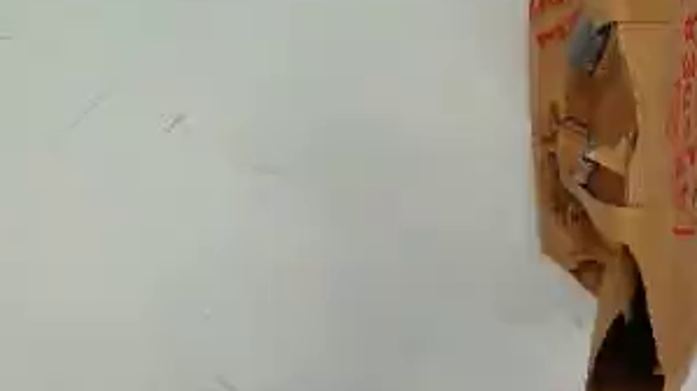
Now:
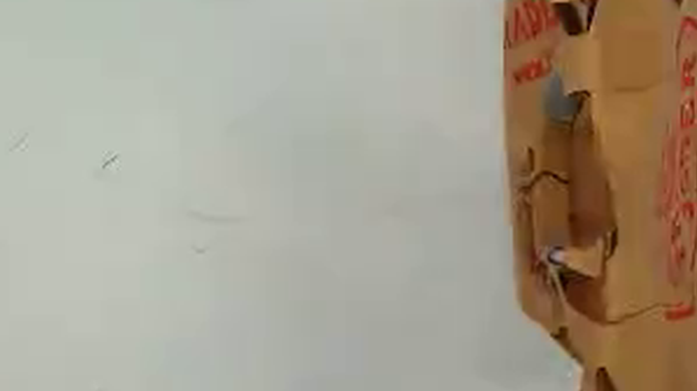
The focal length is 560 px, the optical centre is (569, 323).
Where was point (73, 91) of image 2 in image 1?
[151, 58]
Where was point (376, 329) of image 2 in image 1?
[412, 272]
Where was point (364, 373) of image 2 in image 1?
[401, 313]
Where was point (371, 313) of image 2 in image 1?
[408, 257]
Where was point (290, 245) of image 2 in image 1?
[337, 196]
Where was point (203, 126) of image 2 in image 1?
[265, 90]
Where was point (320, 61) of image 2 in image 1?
[367, 32]
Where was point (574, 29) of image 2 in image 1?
out of view
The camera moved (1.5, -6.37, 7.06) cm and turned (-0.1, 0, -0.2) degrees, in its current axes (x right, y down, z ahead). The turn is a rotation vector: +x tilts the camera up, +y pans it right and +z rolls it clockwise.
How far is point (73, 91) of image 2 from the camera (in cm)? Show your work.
Match in image 1: (151, 58)
Lens distortion: small
With the camera's turn undone = (151, 58) rotated by (0.1, 0, 0.2) degrees = (152, 55)
Disparity in x = 152 − 73 = 79 px
Pixels from centre = 152 − 569 = -417 px
Depth = (focal length × move right − pixels from centre × move ahead) / disparity = (560 × 1.5 − (-417) × 7.06) / 79 = (840 − (-2944.02)) / 79 = 3784.02 / 79 = 47.9 cm
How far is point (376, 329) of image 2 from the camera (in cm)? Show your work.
Match in image 1: (412, 272)
Lens distortion: small
With the camera's turn undone = (412, 272) rotated by (0.1, 0, 0.2) degrees = (412, 270)
Disparity in y = 270 − 329 = -59 px
Pixels from centre = 270 − 323 = -53 px
Depth = (focal length × move down − pixels from centre × move ahead) / disparity = (560 × (-6.37) − (-53) × 7.06) / (-59) = (-3567.2 − (-374.18)) / (-59) = -3193.02 / (-59) = 54.1 cm
